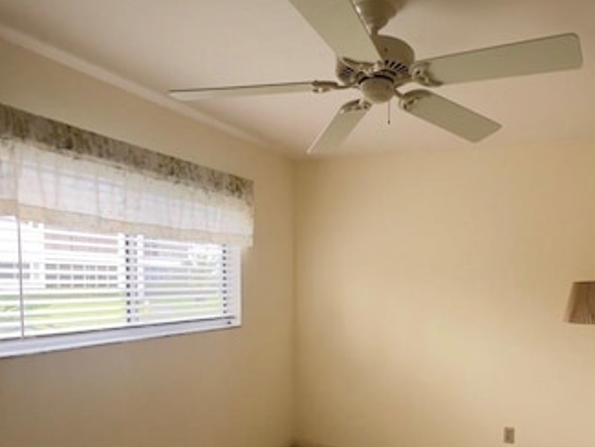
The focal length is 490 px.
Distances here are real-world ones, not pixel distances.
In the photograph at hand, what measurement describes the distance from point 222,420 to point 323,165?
204 cm

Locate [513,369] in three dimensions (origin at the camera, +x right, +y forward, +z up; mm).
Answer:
(1495, 3025, -1000)

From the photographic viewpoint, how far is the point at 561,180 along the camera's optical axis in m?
3.02

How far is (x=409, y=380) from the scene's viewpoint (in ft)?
11.3

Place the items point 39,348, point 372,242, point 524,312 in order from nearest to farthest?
point 39,348
point 524,312
point 372,242

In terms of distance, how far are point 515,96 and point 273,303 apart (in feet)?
7.42

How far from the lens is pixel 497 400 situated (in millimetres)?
3059

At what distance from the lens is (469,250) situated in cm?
330

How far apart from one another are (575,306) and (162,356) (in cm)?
238

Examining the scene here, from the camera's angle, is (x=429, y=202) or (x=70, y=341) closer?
(x=70, y=341)

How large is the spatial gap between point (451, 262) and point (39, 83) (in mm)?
2471

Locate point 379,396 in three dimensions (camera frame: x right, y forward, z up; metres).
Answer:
(0.64, 3.55, -1.34)

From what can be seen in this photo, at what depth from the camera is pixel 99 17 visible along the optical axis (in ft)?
7.10

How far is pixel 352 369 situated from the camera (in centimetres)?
370

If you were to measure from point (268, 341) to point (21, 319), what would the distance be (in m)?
1.70

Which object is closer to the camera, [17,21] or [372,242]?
[17,21]

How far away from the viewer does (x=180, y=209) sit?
3.07m

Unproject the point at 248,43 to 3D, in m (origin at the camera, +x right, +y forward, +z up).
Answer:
(-0.16, 2.19, 0.69)

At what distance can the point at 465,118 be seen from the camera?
1.83 meters

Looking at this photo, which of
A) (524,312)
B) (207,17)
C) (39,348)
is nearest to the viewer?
(207,17)

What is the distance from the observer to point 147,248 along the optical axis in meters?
3.06

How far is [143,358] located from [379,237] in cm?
181

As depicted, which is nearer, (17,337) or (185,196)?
(17,337)
